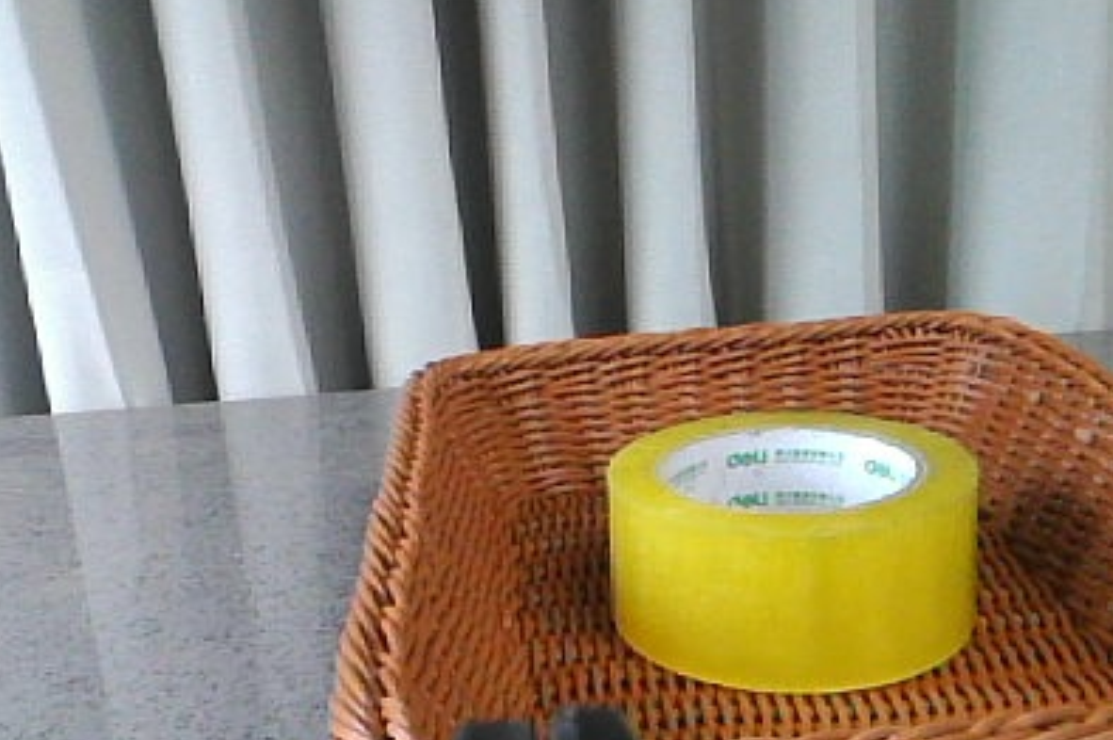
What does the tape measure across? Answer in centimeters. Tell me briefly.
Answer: To fit around the tape, the fingers should spread 10.7 centimeters.
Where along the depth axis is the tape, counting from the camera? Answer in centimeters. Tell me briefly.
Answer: The distance between the lens and the tape is 37.6 centimeters.
